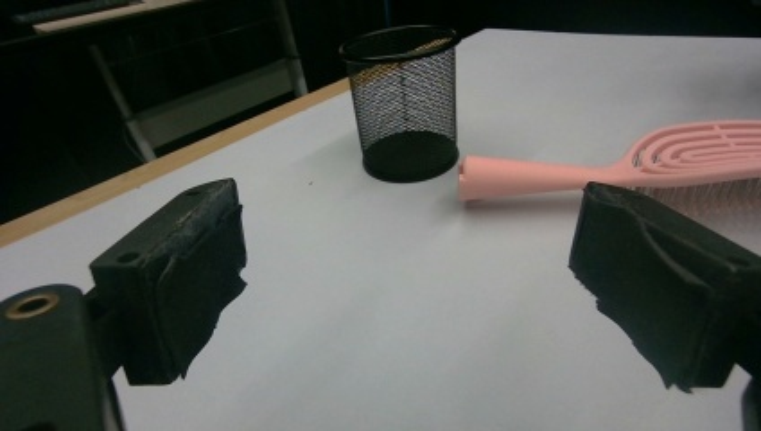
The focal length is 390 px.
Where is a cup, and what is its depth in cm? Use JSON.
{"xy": [397, 58], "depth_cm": 24.9}
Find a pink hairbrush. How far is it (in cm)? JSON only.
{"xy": [690, 155], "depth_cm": 23.2}
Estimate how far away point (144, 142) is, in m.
1.496
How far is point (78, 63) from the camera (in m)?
1.309
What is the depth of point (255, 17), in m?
1.751
